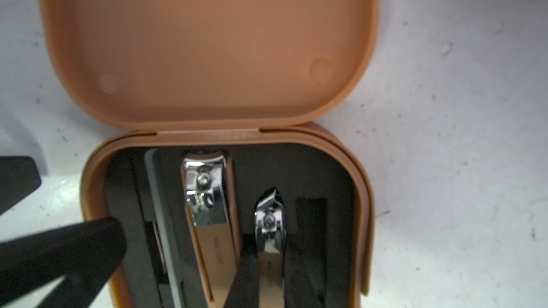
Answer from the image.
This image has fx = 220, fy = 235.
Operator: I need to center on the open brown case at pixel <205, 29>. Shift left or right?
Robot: Left.
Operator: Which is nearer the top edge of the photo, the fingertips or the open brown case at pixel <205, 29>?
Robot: The open brown case at pixel <205, 29>.
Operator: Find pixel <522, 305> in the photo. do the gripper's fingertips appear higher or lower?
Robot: Higher.
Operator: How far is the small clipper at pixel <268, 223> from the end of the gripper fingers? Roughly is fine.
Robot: 1 in.
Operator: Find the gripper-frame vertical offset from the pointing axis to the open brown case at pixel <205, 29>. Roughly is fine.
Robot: Up by 3 in.
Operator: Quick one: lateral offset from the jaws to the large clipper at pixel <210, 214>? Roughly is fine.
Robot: Left by 1 in.
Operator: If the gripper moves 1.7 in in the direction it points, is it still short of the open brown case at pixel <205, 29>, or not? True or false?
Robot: False.
